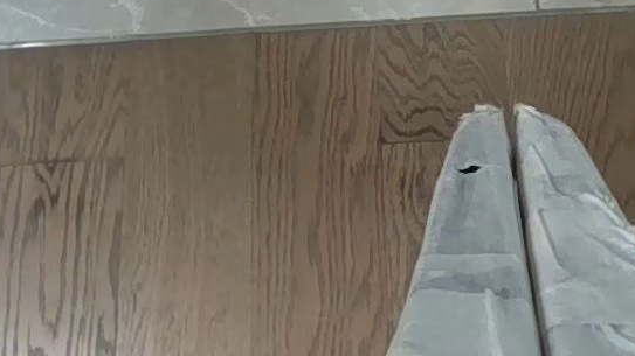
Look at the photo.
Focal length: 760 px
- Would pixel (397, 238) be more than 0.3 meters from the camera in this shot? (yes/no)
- Yes
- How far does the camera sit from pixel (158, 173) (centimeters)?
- About 79.0 centimeters
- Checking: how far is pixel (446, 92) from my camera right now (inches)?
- About 30.0 inches
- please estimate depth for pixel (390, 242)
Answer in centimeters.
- About 73.4 centimeters
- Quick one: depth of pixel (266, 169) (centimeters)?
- About 77.3 centimeters
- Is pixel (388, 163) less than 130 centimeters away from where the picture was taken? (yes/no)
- Yes
